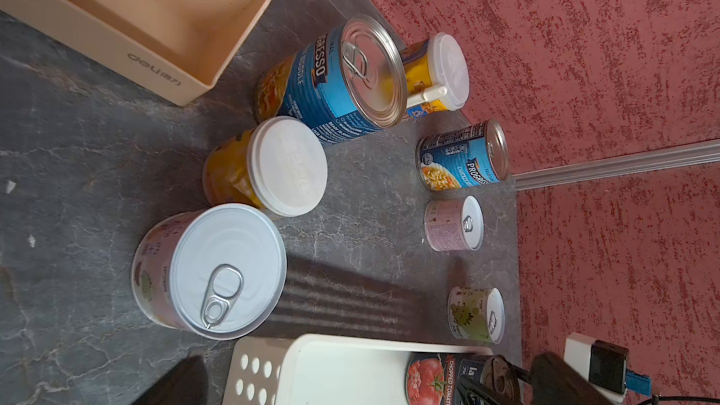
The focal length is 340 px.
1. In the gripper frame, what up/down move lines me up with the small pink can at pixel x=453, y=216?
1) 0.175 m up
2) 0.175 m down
2) 0.175 m down
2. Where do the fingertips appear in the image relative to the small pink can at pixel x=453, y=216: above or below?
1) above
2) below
2) below
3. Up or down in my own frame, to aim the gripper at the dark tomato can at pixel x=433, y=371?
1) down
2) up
1) down
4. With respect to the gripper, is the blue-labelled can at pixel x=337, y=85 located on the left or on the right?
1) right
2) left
2) left
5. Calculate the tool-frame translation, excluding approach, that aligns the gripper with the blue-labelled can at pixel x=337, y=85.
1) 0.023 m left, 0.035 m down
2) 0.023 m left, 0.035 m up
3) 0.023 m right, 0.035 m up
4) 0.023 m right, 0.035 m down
2) 0.023 m left, 0.035 m up
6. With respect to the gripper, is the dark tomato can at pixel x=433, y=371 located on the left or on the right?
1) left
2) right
2) right
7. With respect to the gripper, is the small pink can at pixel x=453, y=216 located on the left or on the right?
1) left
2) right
2) right
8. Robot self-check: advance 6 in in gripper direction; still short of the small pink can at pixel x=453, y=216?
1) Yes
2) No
1) Yes
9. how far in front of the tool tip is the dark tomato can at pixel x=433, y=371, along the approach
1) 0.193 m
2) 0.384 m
1) 0.193 m
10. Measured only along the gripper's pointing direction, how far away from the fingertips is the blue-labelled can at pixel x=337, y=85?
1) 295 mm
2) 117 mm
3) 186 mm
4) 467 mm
3) 186 mm
